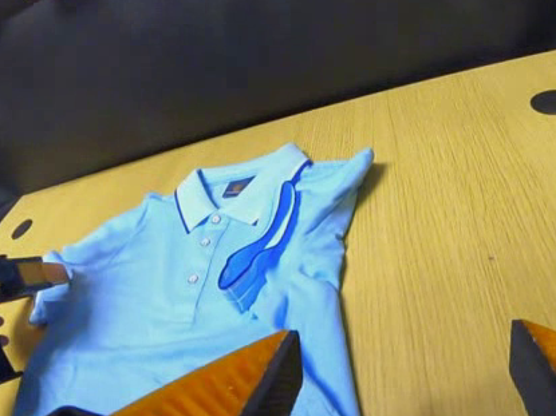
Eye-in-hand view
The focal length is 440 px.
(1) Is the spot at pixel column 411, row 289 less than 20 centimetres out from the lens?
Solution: no
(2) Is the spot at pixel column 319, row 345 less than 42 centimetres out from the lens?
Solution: yes
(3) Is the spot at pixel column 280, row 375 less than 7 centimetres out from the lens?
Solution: no
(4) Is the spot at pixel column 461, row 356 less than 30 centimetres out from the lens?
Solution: yes
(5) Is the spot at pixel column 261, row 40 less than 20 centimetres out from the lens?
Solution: no
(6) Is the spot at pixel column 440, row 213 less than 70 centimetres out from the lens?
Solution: yes
